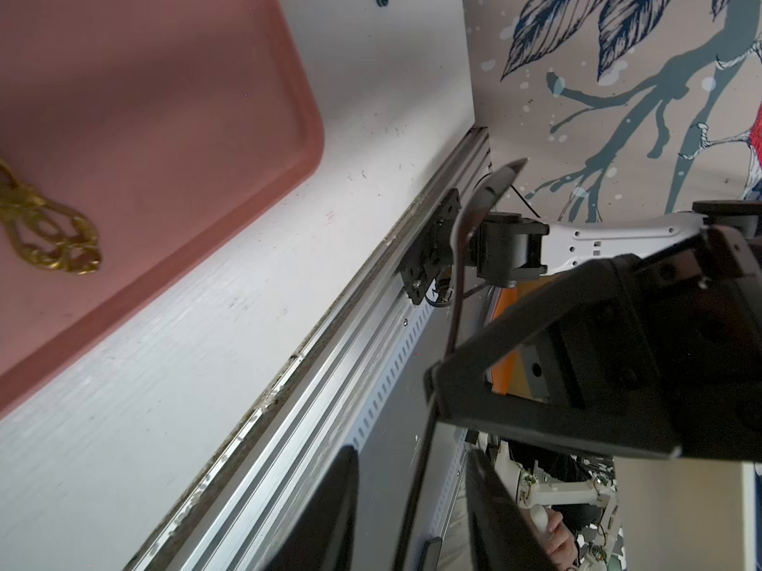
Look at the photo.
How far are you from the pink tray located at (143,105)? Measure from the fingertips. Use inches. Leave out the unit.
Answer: 8.1
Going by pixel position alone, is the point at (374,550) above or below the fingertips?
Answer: below
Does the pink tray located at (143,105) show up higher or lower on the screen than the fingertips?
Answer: higher
